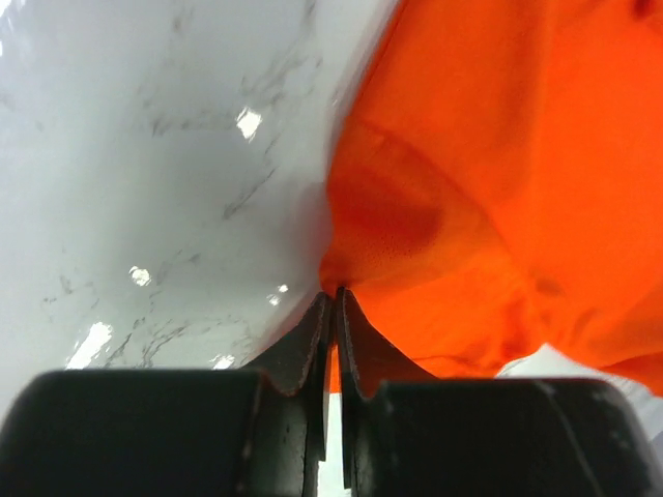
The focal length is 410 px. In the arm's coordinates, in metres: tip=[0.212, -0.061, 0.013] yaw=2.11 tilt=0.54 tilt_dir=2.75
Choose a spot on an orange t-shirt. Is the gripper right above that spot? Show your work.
Orange t-shirt: at (495, 183)
Spot straight below the gripper: (323, 288)
Error right in the image: about 0.073 m
Error up in the image: about 0.031 m
Image right, in the arm's axes = (cos(yaw), sin(yaw)) = (cos(2.11), sin(2.11)) = (-0.513, 0.858)
Image up, in the arm's axes = (-sin(yaw), cos(yaw)) = (-0.858, -0.513)
Move = error right * image right + error up * image up = 0.073 * (-0.513, 0.858) + 0.031 * (-0.858, -0.513) = (-0.064, 0.047) m
New position = tip + move = (0.212, -0.061) + (-0.064, 0.047) = (0.148, -0.014) m
Length of the move = sqrt((-0.064)^2 + 0.047^2) = 0.079 m
Lined up (within 0.02 m)? 0.079 >= 0.02, so no
